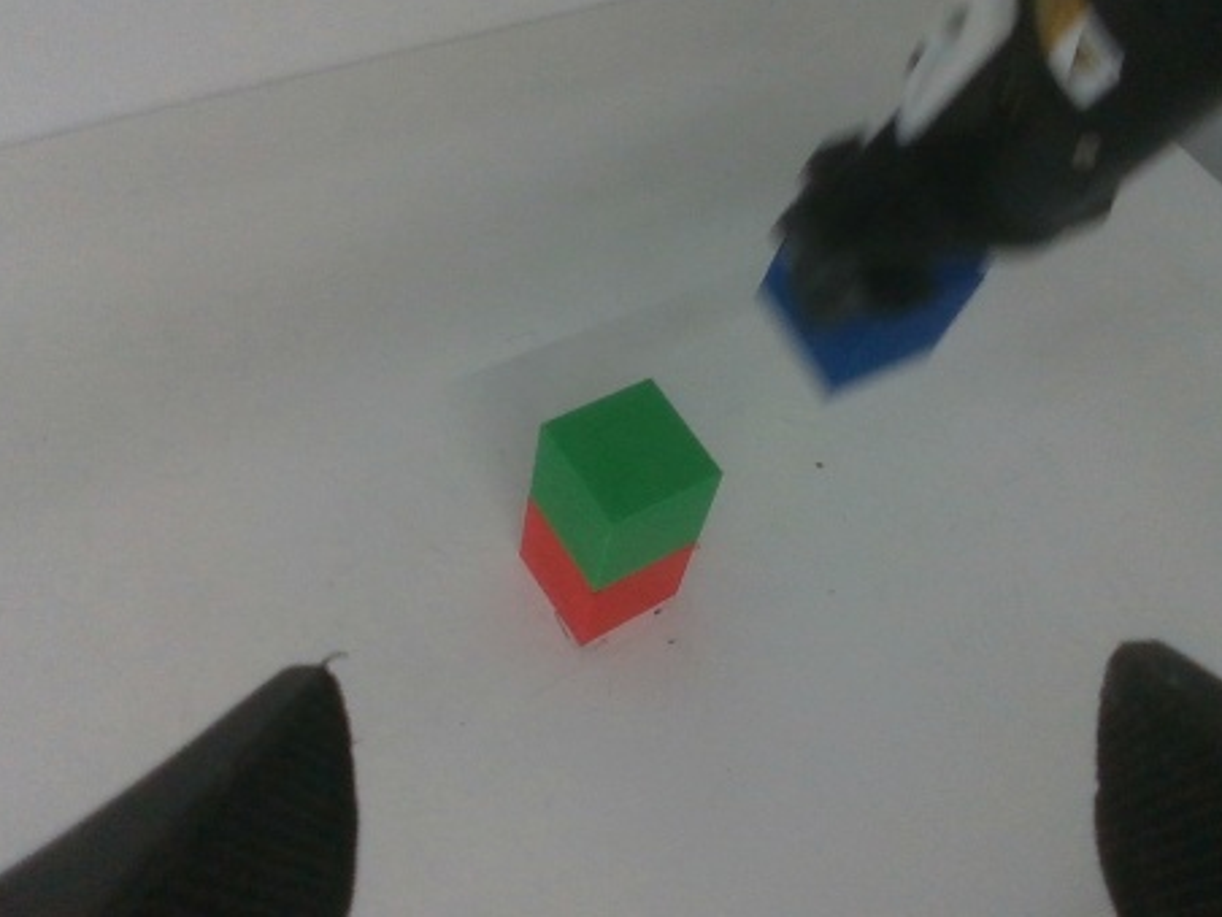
The small matte dark-blue cube located at (861, 344) is fixed in place; which horizontal direction should the green cube located at (625, 472) be shifted to reach it?
right
Would the green cube located at (625, 472) be narrow enough to fit between fingers spread 90 mm apart?
yes
